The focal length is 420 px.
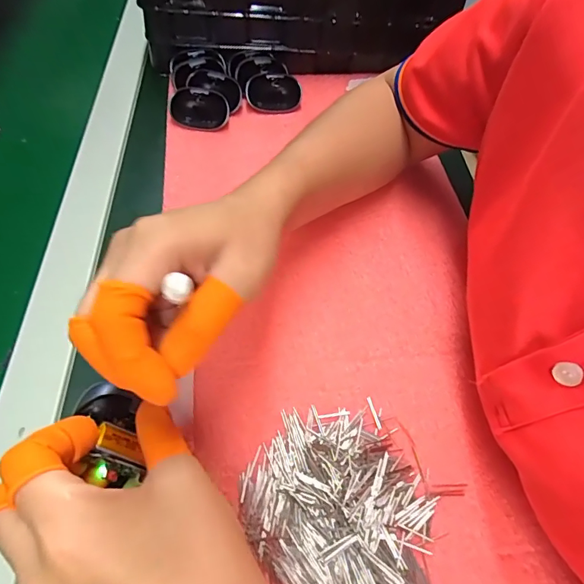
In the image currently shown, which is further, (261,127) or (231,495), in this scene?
(261,127)

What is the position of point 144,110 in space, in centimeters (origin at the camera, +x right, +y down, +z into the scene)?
(-17.5, -21.5, 49.1)

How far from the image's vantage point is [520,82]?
0.238 metres

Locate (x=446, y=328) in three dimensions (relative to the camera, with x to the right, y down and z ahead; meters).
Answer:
(0.116, 0.028, 0.324)

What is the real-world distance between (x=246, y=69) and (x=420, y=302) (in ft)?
1.009

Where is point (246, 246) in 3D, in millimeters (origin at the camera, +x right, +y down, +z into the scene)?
(-22, -22, 199)

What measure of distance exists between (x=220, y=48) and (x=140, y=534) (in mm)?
466

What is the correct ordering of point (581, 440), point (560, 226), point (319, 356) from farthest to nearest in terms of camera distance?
point (319, 356), point (560, 226), point (581, 440)

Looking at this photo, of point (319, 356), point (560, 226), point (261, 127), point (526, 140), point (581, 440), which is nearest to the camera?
point (581, 440)

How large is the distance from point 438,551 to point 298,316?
0.545 ft

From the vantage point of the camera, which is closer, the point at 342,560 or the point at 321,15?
the point at 342,560

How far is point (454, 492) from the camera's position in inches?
10.23

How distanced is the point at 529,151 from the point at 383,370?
0.162m

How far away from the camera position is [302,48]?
0.467 metres

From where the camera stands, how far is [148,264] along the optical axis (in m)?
0.177

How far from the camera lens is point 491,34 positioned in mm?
260

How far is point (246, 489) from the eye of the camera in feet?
0.818

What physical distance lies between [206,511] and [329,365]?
138 millimetres

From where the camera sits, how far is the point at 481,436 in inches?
11.03

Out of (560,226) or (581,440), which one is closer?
(581,440)

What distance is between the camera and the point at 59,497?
16.0 centimetres

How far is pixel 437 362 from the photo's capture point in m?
0.309
